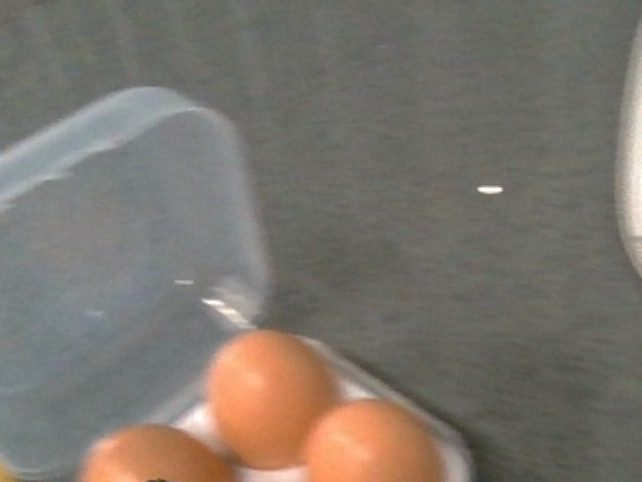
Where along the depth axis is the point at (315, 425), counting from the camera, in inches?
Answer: 9.1 in
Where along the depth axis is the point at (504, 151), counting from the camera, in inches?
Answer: 16.3 in
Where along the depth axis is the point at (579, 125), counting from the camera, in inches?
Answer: 16.4 in
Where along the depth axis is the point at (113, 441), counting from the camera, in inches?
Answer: 9.2 in
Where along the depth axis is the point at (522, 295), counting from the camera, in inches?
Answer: 13.0 in
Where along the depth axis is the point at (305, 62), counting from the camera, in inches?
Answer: 20.8 in
